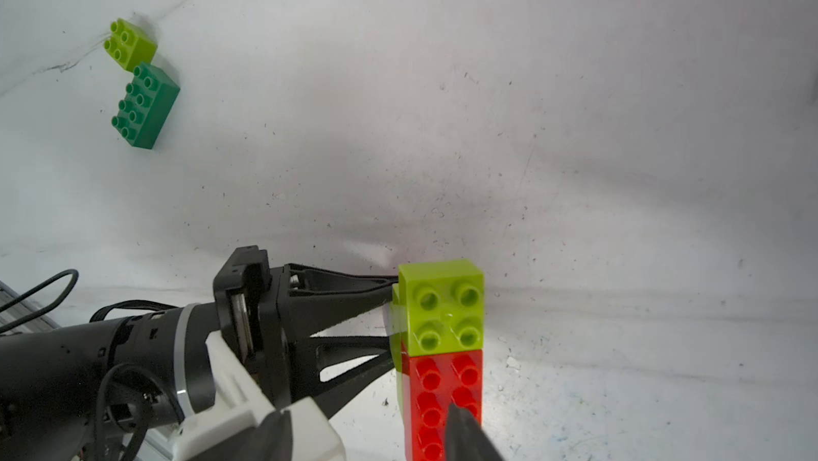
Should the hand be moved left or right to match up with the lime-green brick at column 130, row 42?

left

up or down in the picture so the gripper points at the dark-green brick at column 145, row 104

up

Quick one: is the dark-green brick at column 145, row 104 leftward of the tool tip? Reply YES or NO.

YES

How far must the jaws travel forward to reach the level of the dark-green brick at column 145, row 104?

roughly 251 mm

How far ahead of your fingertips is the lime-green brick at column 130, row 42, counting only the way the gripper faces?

roughly 277 mm

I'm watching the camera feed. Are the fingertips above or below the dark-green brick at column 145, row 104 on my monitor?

below

